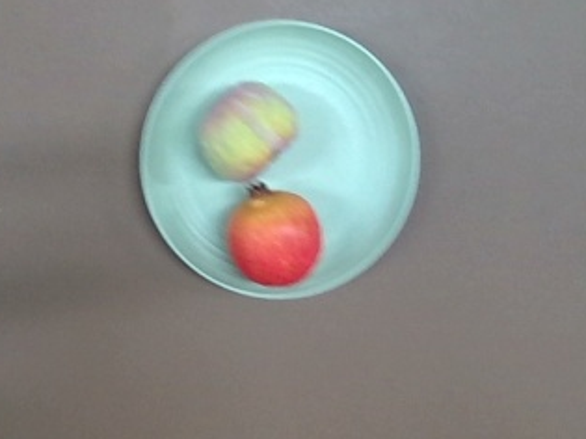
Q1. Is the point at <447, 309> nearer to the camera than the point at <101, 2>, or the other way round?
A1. point at <101, 2>

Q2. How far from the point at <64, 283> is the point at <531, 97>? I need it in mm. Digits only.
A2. 425

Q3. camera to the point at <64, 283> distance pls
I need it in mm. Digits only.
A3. 602

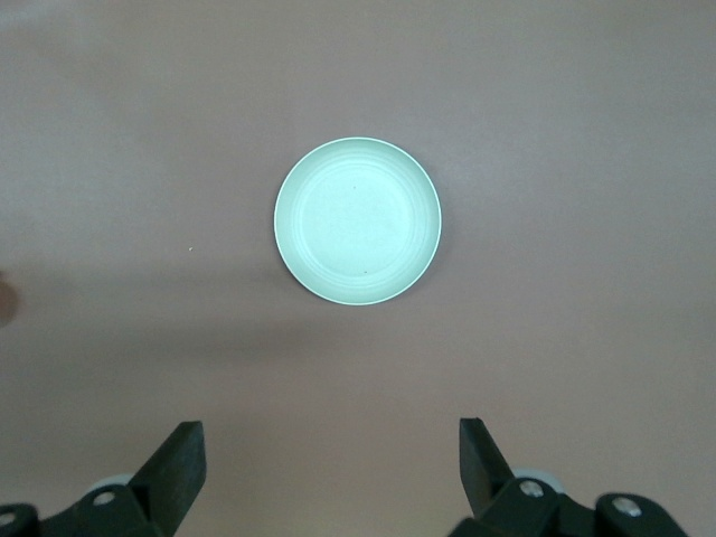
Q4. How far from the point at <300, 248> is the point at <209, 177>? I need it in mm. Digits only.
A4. 159

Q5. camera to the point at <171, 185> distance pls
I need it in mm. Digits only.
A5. 596

